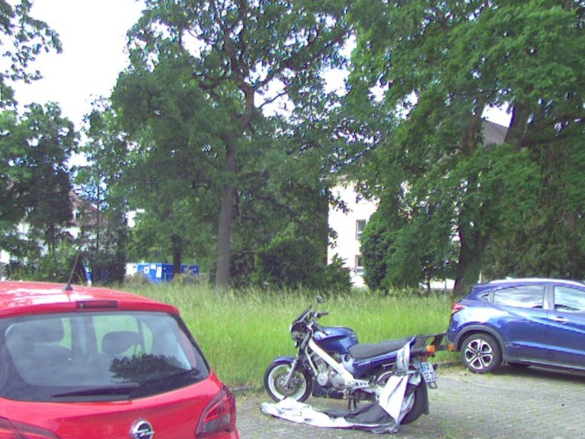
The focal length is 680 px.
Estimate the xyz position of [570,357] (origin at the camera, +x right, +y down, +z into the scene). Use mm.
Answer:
(4159, 2054, 11119)

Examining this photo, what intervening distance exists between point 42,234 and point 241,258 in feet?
56.9

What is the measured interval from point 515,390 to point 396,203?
29803mm

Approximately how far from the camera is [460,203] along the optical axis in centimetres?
3065

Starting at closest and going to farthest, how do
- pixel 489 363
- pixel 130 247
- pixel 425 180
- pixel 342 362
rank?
pixel 342 362 < pixel 489 363 < pixel 425 180 < pixel 130 247

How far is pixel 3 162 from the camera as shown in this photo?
155 ft

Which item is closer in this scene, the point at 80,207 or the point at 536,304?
the point at 536,304

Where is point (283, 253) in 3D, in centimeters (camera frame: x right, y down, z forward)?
(-56, 177, 3640)

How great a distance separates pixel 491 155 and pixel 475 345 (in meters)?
20.2

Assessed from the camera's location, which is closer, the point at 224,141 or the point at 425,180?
the point at 224,141

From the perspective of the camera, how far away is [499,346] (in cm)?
1183

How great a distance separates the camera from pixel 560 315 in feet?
37.1

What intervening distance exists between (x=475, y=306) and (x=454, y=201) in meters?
19.2

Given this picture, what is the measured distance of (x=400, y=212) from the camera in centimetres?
4017

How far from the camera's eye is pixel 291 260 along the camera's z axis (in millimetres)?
36031

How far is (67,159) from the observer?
51349mm

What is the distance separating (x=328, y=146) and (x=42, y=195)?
29.4m

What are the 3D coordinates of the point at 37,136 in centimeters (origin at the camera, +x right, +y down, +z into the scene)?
(-2060, -658, 5307)

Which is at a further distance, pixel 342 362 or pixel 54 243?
pixel 54 243

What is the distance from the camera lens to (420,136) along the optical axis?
36.7m

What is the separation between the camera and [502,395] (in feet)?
31.2

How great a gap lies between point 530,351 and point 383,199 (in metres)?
26.0

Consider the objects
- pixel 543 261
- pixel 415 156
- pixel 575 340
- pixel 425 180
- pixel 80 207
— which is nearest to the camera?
pixel 575 340
